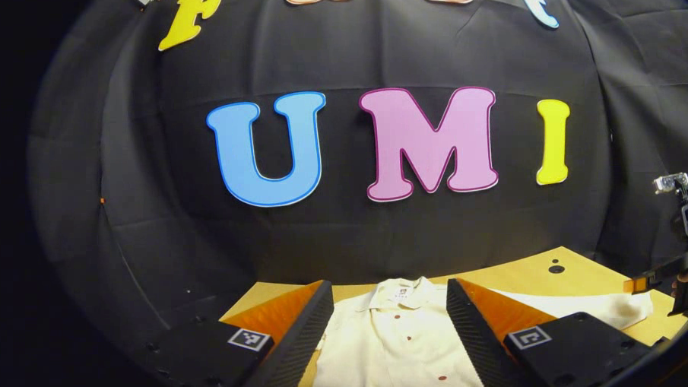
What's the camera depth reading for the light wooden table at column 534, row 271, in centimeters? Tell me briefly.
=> 56.3 centimetres from the camera.
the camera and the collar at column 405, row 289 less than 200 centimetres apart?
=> yes
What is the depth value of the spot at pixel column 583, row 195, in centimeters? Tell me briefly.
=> I'd say 56.4 centimetres.
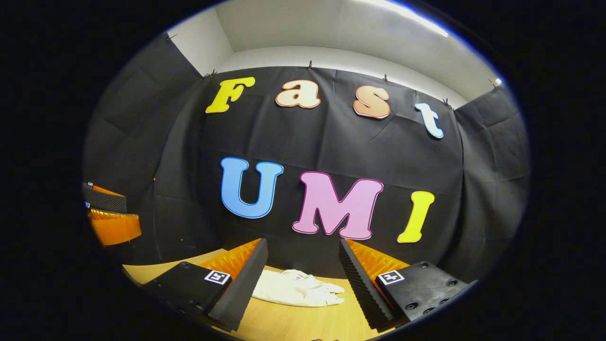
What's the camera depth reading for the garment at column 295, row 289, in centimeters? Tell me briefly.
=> 49.1 centimetres from the camera.
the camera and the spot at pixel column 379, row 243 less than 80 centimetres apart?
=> yes
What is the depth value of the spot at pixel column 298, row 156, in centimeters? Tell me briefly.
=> I'd say 66.4 centimetres.
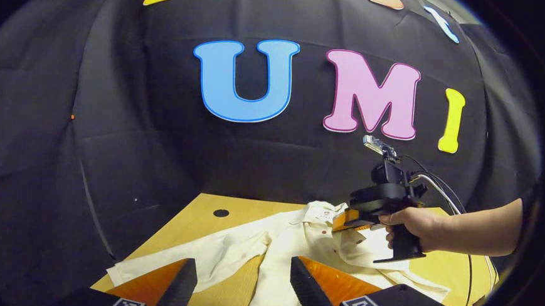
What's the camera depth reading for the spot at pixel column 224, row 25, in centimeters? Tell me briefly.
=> 50.9 centimetres from the camera.
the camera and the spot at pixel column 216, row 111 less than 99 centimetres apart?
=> yes
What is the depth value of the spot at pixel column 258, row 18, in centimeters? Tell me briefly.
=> I'd say 50.8 centimetres.
